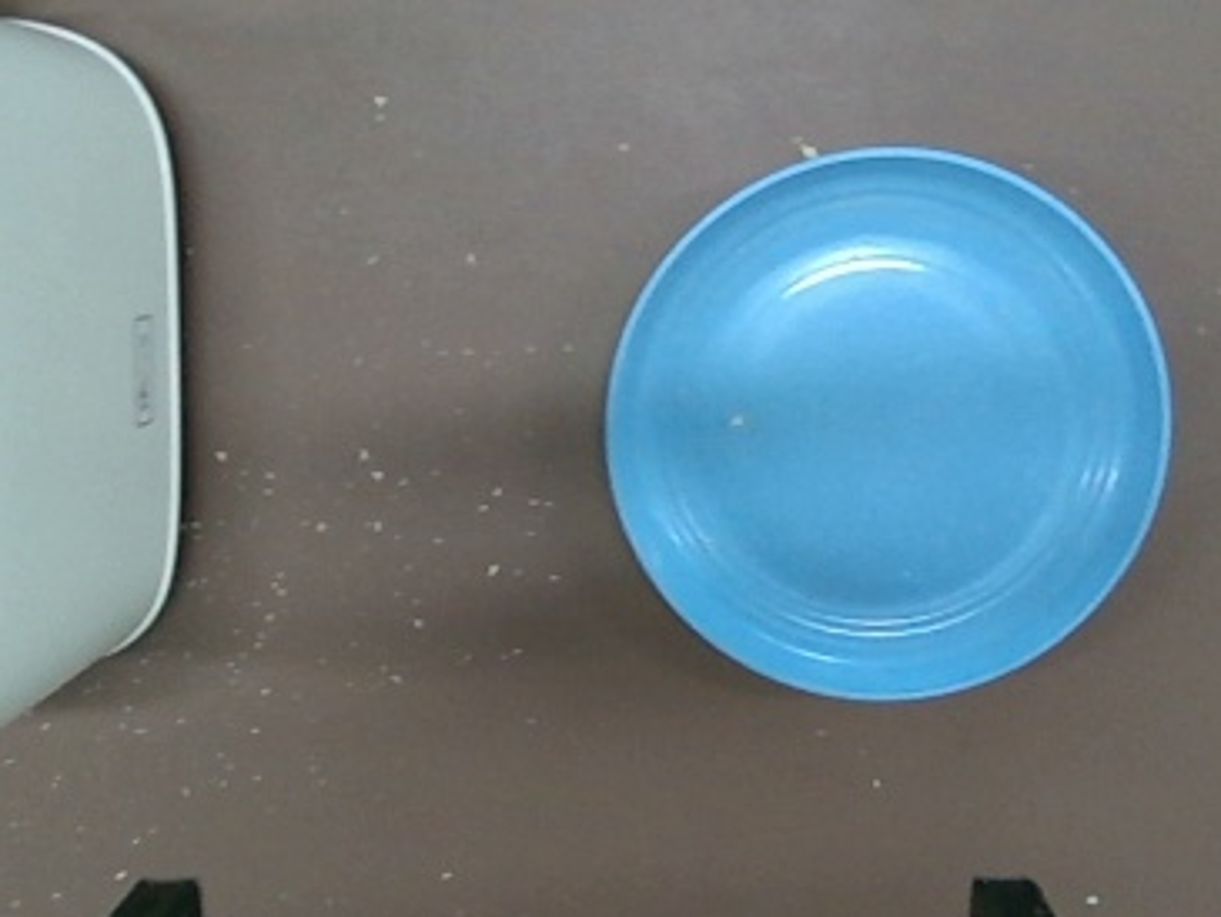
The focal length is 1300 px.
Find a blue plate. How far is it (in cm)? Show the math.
Position in the image: (888, 420)
Edge pixels: (607, 423), (1169, 423)
Span in pixels = 1169 - 607 = 562 px
Actual span ~ 19.7 cm
Depth = focal length * actual span / span in pixels = 1300 * 19.7 / 562 = 45.6 cm
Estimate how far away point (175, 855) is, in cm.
51.3
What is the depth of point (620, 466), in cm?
46.1
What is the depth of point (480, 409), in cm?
48.2
